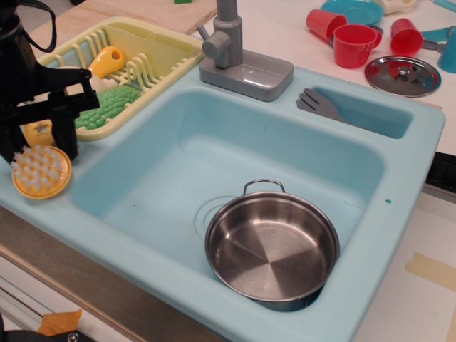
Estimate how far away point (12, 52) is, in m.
0.273
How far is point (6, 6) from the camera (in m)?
0.262
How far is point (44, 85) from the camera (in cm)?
30.1
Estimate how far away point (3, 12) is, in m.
0.263
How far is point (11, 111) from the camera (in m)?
0.312
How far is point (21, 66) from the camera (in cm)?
28.1
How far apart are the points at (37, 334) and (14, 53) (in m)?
0.175
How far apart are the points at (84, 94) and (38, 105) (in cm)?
3.4
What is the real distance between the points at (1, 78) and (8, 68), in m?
0.009
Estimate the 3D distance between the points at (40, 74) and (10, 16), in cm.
4.8
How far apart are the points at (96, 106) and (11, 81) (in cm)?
6.0
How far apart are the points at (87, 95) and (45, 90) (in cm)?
3.1
